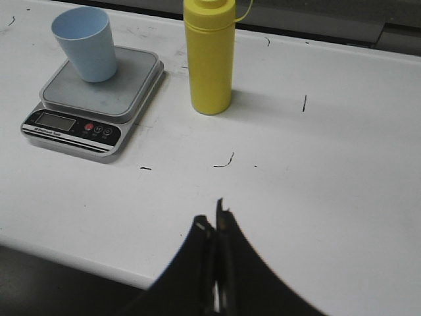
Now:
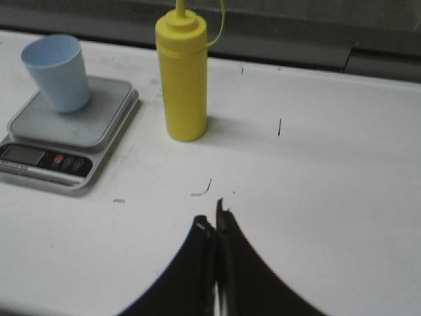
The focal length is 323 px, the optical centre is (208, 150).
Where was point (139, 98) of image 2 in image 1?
[164, 69]
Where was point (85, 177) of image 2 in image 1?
[114, 145]
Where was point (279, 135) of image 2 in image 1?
[303, 111]
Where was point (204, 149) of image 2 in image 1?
[227, 123]
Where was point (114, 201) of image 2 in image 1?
[141, 168]
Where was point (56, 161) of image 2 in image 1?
[86, 129]
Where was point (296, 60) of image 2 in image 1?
[325, 33]
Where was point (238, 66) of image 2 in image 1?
[265, 38]
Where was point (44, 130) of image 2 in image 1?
[75, 99]
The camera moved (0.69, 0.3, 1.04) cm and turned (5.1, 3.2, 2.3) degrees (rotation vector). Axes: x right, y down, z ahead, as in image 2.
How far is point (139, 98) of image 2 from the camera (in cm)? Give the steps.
Same point in image 1: (164, 69)
Lens distortion: small
With the camera's turn undone = (164, 69) rotated by (-5.1, -3.2, -2.3) degrees = (144, 101)
Disparity in x = 144 - 139 = 5 px, too small to triangulate
Depth ≈ 55.7 cm
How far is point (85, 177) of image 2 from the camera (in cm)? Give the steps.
Same point in image 1: (114, 145)
Lens distortion: small
With the camera's turn undone = (114, 145) rotated by (-5.1, -3.2, -2.3) degrees = (94, 178)
Disparity in x = 94 - 85 = 9 px, too small to triangulate
Depth ≈ 41.7 cm
